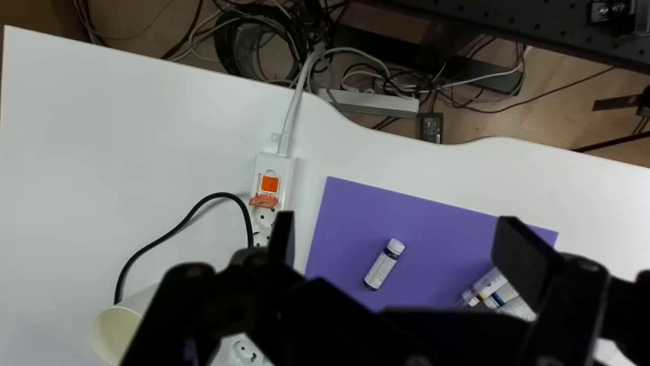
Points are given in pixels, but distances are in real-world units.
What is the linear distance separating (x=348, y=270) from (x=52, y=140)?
1.607ft

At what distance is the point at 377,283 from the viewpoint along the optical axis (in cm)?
52.8

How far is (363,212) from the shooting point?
53.0 cm

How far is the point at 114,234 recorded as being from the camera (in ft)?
1.918

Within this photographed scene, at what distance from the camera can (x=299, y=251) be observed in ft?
1.819

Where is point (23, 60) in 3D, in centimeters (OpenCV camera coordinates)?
(-44.8, -18.4, 55.2)

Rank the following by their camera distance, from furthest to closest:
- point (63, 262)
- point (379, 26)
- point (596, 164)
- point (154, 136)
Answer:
point (379, 26) > point (63, 262) > point (154, 136) > point (596, 164)

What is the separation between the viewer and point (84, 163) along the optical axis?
0.569 meters

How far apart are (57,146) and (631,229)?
82.7 cm

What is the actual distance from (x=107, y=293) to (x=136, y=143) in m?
0.255

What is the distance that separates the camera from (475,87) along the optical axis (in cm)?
116.6

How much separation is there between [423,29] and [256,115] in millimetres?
840

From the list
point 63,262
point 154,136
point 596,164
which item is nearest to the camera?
point 596,164

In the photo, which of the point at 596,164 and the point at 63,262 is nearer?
the point at 596,164

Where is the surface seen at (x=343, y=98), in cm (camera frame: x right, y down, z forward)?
(5.1, -26.5, 113.8)

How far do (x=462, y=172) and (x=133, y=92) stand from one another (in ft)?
1.578

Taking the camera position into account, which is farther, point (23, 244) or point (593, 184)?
point (23, 244)

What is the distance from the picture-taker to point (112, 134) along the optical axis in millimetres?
556

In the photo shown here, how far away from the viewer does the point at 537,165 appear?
494 mm

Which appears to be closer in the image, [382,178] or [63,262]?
[382,178]

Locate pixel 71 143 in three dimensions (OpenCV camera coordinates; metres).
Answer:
(-0.386, -0.063, 0.566)

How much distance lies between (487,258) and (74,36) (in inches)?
55.66

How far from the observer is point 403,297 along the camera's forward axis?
0.546 m
